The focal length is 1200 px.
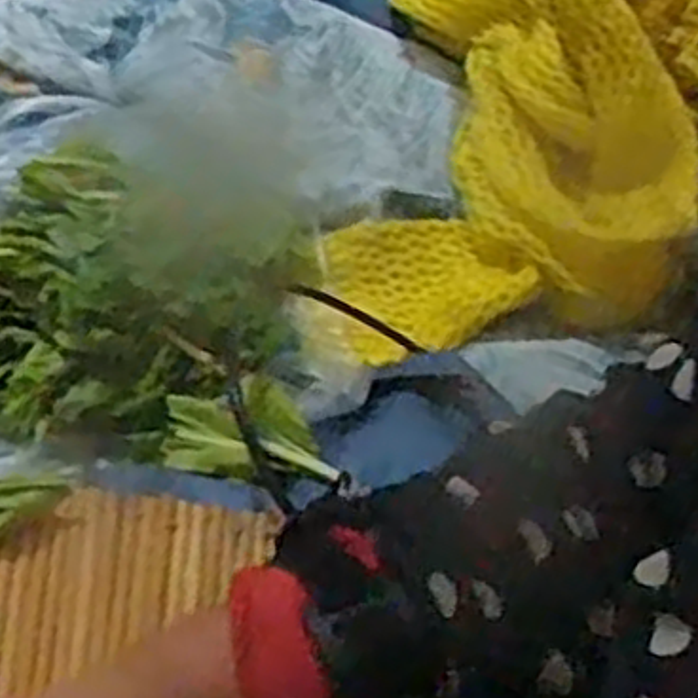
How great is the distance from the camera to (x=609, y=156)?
0.645 metres

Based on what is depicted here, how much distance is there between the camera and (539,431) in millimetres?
411

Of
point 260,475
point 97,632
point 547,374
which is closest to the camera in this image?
point 97,632

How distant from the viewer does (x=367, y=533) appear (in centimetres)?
39.9

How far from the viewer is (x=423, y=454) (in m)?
0.546

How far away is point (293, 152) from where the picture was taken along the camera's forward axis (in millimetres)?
653

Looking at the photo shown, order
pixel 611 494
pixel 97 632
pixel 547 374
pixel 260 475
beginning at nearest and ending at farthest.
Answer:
pixel 611 494, pixel 97 632, pixel 260 475, pixel 547 374

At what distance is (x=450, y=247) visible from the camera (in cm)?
64.3

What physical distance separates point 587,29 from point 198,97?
0.690 feet

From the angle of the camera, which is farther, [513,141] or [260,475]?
[513,141]

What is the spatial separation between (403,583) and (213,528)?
9.3 centimetres

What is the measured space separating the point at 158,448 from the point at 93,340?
0.188 feet

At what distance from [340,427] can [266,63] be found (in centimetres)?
25.0

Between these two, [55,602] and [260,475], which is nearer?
[55,602]

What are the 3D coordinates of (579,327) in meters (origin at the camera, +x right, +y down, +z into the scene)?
(0.116, -0.011, 0.617)

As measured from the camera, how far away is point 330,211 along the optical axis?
63.4 centimetres

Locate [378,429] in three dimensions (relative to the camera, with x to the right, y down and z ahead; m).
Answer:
(0.013, 0.036, 0.551)

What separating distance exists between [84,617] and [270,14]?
1.403 feet

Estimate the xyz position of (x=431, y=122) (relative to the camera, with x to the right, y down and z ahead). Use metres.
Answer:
(0.047, -0.130, 0.687)

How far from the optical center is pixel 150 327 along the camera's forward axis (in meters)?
0.543

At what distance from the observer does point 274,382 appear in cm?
55.4

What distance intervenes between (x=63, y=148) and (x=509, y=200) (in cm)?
23.7
